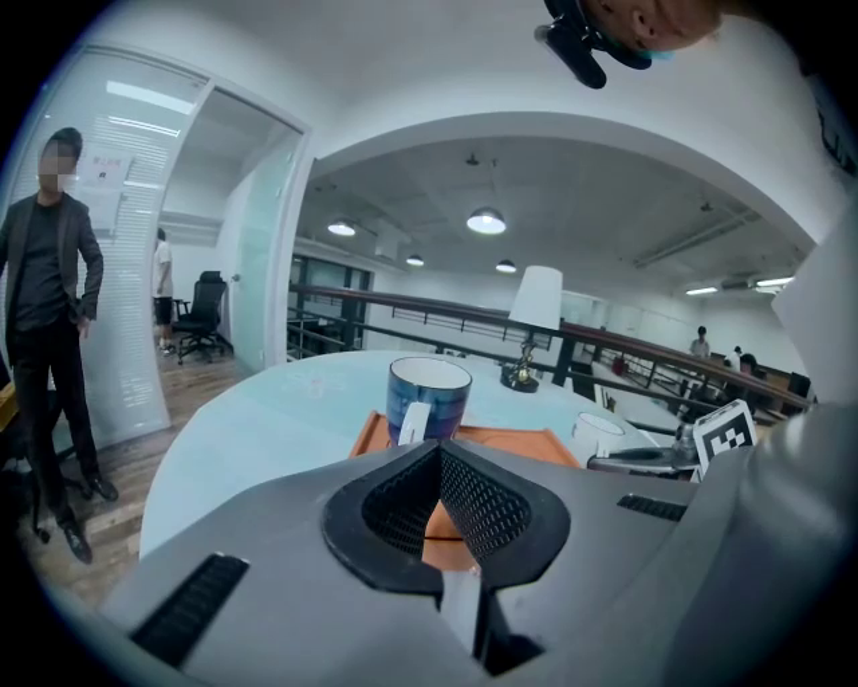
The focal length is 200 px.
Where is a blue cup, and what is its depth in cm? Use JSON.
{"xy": [426, 389], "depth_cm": 14.8}
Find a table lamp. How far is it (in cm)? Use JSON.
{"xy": [540, 291], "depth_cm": 52.7}
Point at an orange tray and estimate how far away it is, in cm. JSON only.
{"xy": [534, 444], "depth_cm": 22.3}
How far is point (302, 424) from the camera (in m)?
0.280
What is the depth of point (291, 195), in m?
1.196
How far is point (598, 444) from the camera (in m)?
0.206
